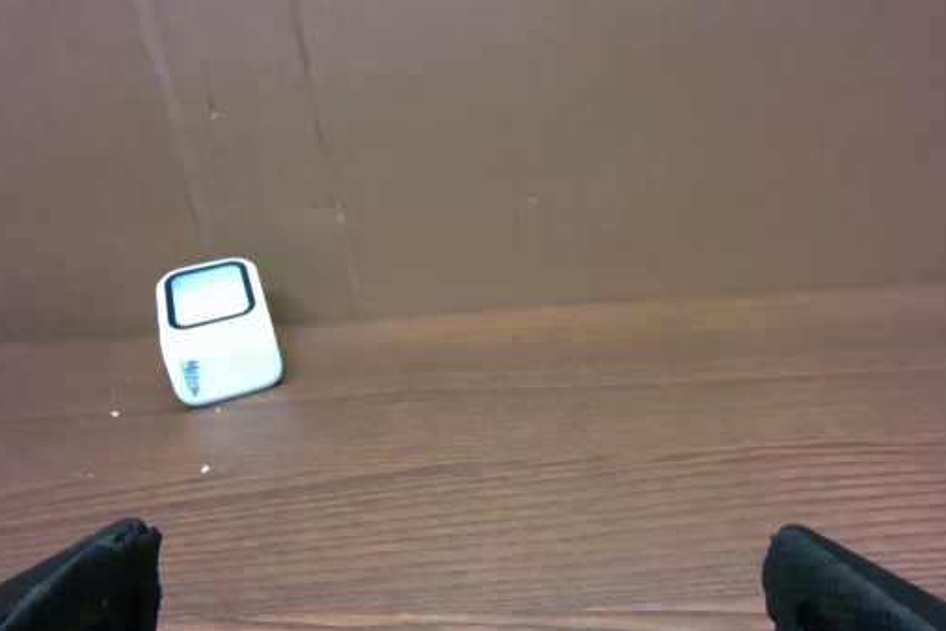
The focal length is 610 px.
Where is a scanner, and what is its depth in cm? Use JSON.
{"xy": [220, 334], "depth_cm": 50.0}
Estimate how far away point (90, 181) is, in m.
0.605
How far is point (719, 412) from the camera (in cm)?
42.9
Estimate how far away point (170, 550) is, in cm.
36.0
